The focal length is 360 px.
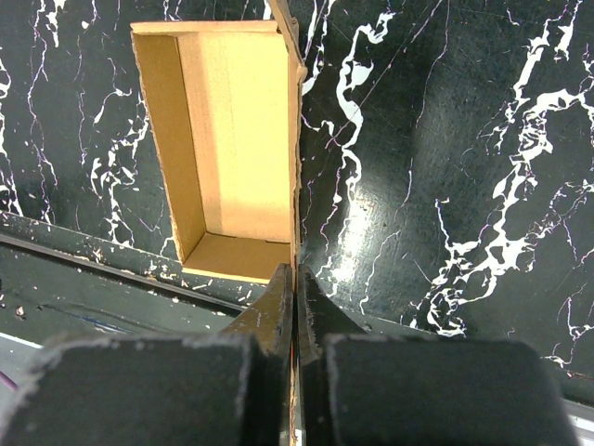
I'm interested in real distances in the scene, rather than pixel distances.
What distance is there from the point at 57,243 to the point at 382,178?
0.352 m

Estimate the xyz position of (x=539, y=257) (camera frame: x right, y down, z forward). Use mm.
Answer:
(192, 25, 290)

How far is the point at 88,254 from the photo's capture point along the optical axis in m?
0.391

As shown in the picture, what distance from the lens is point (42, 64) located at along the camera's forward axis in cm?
32.1

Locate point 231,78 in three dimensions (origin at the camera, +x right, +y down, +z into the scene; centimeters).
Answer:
(-5.0, -10.7, 26.2)

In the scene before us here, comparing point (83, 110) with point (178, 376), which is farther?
point (83, 110)

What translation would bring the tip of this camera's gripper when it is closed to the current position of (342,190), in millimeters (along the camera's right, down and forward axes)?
(37, -50, 155)

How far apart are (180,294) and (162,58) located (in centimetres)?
23.3

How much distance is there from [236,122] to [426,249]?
0.612 feet

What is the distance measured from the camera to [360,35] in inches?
10.39

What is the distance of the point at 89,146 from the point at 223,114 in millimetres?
153

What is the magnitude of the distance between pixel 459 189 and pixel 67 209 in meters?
0.373

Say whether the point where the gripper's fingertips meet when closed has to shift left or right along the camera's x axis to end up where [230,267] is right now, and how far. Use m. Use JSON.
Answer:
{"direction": "left", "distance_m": 0.056}

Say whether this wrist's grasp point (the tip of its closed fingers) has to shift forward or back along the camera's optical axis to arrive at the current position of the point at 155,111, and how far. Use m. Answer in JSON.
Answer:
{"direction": "forward", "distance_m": 0.094}

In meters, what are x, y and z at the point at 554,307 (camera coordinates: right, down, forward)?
(0.212, 0.067, 0.300)

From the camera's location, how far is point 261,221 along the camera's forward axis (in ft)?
1.044

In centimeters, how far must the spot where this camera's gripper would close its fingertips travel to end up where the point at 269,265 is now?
15.6

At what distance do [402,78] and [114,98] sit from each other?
24.5cm

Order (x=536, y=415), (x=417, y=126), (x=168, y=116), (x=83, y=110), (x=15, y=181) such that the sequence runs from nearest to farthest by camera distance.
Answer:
(x=536, y=415) → (x=168, y=116) → (x=417, y=126) → (x=83, y=110) → (x=15, y=181)

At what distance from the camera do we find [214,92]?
10.57 inches

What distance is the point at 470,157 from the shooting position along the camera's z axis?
0.276 metres

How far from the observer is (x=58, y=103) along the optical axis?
0.331 m

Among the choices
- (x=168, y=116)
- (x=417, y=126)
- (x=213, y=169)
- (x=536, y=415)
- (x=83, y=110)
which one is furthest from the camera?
(x=83, y=110)

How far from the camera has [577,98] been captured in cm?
24.9

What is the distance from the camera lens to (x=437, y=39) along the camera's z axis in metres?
0.255

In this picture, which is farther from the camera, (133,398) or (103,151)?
(103,151)

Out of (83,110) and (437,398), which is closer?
(437,398)
